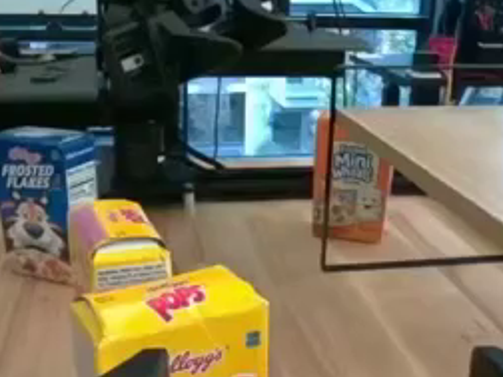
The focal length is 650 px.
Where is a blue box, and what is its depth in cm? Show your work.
Pixel: (42, 158)
Edge pixels: (41, 129), (50, 280)
Size in the image = sqrt((50 - 41)^2 + (280 - 129)^2) = 151 px
Real size: about 13.0 cm
Distance = focal length * real size / size in the image = 650 * 13.0 / 151 = 56.0 cm
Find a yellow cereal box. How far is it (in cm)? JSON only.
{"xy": [118, 244], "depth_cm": 31.1}
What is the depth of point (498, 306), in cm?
53.8
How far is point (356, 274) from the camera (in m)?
0.589
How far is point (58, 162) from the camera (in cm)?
50.9
